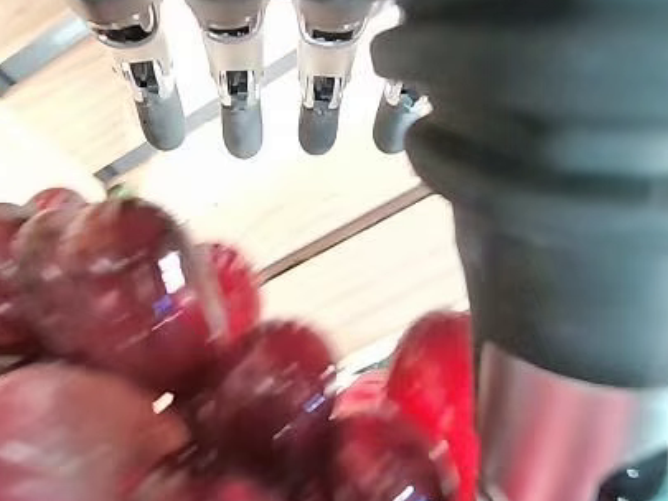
Between the point at (508,126) and the point at (561,447), what's the distance?
Options: 11.0 cm | 6.5 cm | 3.8 cm
Answer: 3.8 cm
Between the point at (18,51) and the point at (256,101), what's the distance?
Options: 15.2 cm | 8.5 cm
Answer: 15.2 cm
Between the point at (470,295) and the point at (86,50), what's the distance?
Options: 25.2 cm | 5.9 cm | 12.2 cm
Answer: 25.2 cm
How far does the camera sit from the point at (508,126)?
Options: 5.3 cm | 11.0 cm | 23.0 cm
Answer: 5.3 cm
What's the range from the camera to the point at (256,101)?
Options: 16.5 cm | 7.7 cm
Answer: 16.5 cm
